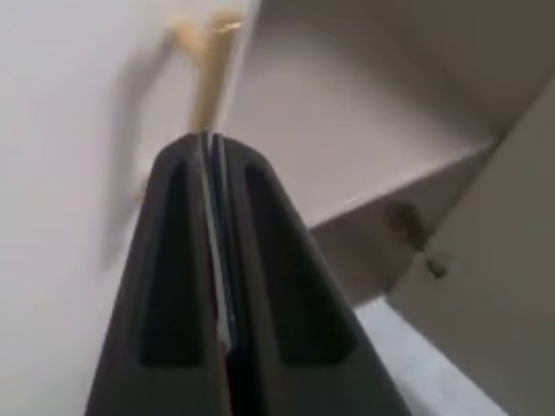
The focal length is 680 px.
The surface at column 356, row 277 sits 36.0 inches from the camera.
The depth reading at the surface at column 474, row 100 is 27.7 inches.
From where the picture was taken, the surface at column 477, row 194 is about 29.7 inches away.
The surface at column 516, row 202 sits 28.7 inches from the camera.
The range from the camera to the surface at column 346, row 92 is 26.2 inches.
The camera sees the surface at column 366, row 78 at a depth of 27.0 inches.
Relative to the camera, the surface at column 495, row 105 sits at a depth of 27.2 inches.
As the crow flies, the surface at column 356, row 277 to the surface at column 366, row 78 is 12.4 inches.
